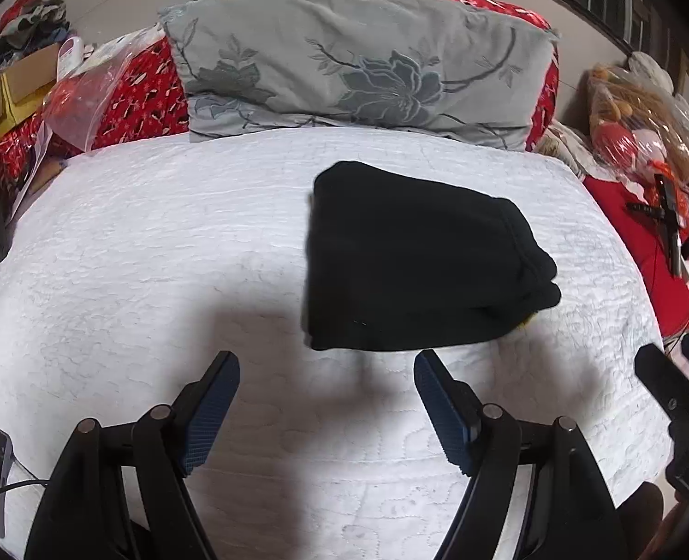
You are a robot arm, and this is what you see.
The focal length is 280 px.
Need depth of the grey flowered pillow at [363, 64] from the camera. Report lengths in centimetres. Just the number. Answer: 32.2
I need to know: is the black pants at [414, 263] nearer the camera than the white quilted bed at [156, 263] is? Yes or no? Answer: Yes.
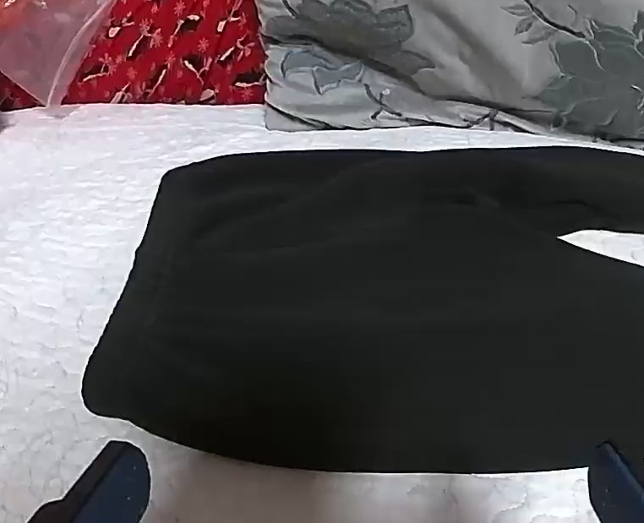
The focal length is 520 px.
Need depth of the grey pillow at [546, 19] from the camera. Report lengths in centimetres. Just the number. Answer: 37.9
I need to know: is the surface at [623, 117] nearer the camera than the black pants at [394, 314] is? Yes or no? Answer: No.
